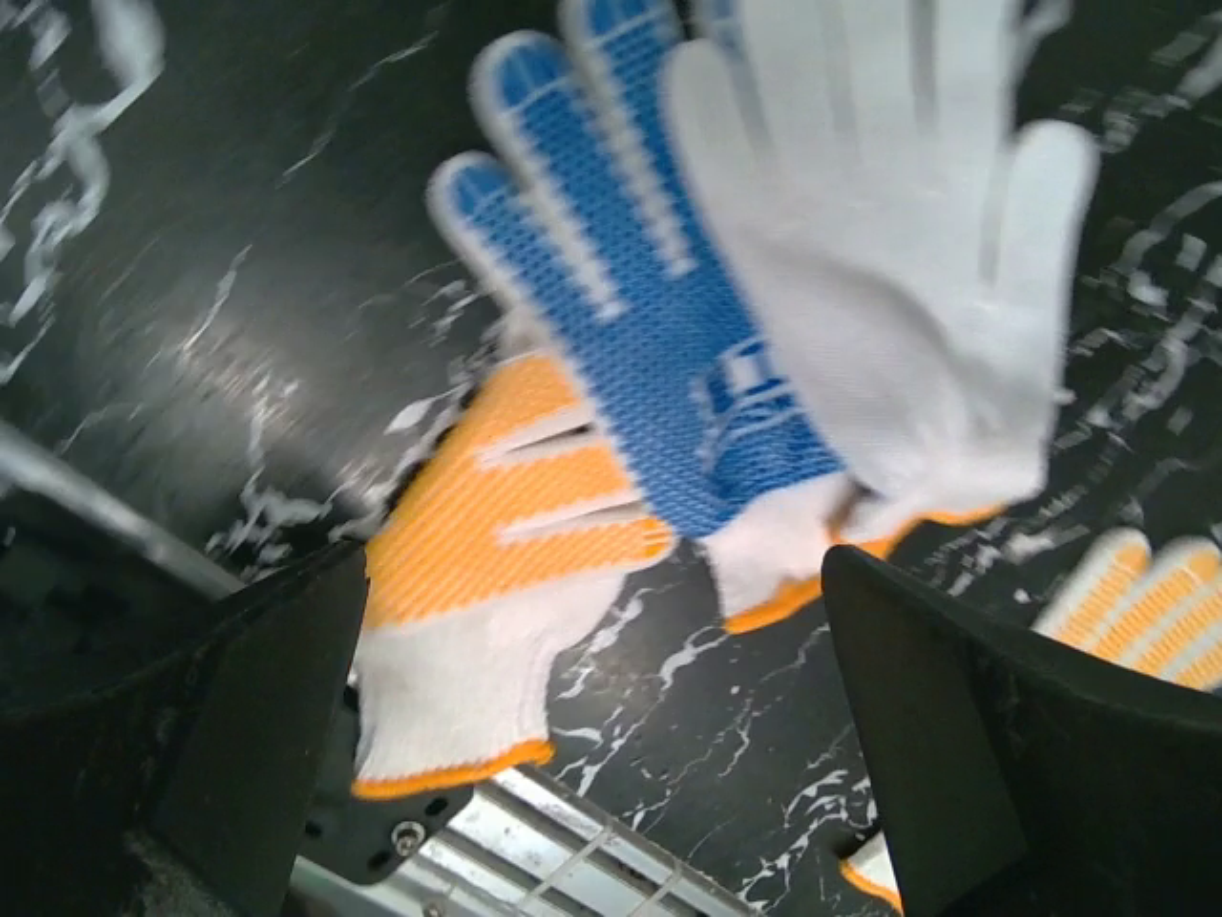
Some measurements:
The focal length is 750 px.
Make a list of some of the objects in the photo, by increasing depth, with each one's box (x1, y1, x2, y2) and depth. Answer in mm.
blue dotted glove: [430, 0, 852, 630], 226 mm
white glove: [664, 0, 1098, 541], 251 mm
white glove: [353, 352, 674, 799], 253 mm
white glove: [840, 529, 1222, 909], 328 mm

